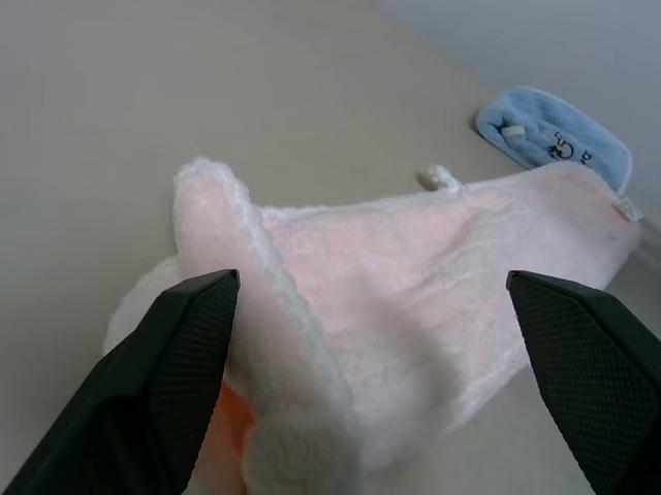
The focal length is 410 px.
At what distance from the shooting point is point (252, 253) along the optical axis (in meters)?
0.10

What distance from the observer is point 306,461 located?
78mm

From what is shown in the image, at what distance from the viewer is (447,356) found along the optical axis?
0.13 metres

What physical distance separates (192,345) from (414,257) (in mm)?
115

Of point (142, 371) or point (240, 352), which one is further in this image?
point (240, 352)

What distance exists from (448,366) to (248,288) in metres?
0.07

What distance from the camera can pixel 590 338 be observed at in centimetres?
7.2

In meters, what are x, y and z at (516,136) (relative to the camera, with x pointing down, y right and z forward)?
(-0.112, 0.184, 0.402)

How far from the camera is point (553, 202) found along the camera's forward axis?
308mm

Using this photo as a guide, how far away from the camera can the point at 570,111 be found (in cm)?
39.9

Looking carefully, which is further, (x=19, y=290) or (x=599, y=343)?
(x=19, y=290)

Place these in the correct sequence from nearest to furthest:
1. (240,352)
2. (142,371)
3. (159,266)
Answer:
1. (142,371)
2. (240,352)
3. (159,266)

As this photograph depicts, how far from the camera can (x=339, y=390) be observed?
8.6 centimetres

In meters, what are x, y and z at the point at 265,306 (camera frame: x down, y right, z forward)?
(0.013, -0.015, 0.092)

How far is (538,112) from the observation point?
0.41m

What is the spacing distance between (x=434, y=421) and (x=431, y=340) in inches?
1.00

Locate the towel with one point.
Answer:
(414, 299)

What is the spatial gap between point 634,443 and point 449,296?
9.6cm
